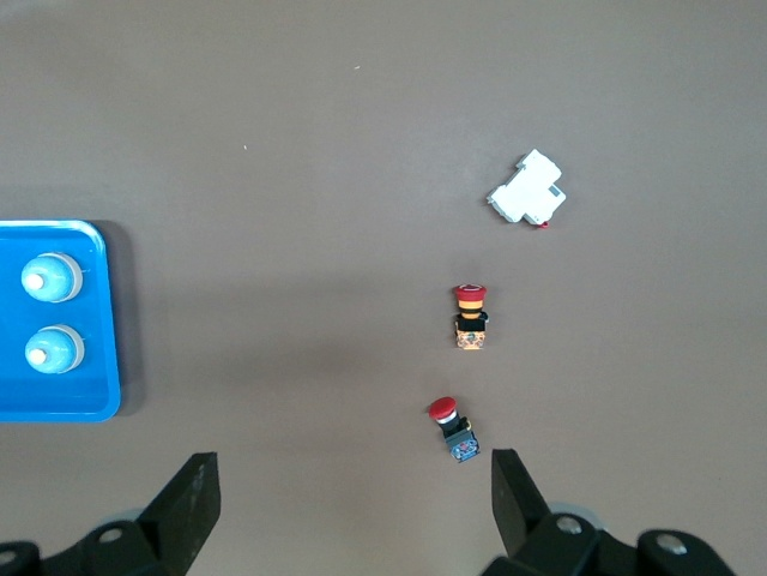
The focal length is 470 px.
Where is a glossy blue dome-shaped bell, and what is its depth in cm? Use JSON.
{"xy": [52, 276], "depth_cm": 57.0}
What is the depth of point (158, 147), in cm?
57.6
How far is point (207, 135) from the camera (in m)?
0.571
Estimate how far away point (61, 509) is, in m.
0.665
